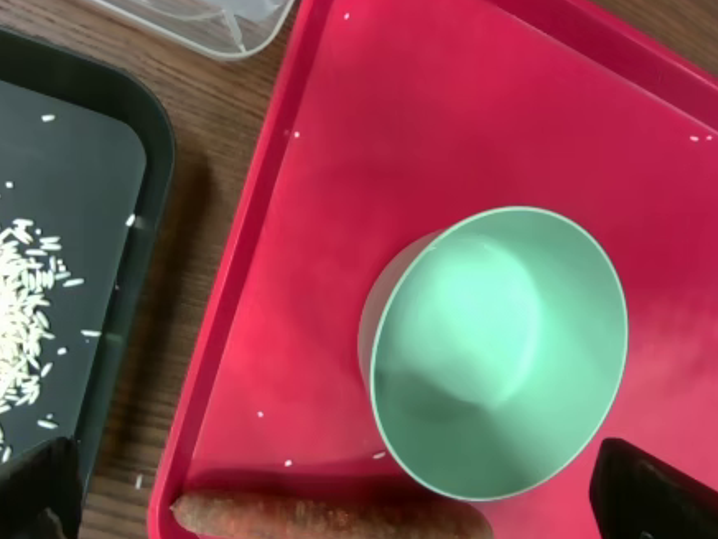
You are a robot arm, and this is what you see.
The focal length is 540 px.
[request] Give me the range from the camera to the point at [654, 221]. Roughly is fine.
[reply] 0.29 metres
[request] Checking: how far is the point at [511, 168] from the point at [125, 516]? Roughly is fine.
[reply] 0.23 metres
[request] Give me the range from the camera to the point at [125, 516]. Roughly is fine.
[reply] 0.22 metres
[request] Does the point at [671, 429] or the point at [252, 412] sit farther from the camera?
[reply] the point at [671, 429]
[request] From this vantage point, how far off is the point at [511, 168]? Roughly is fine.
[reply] 0.26 metres
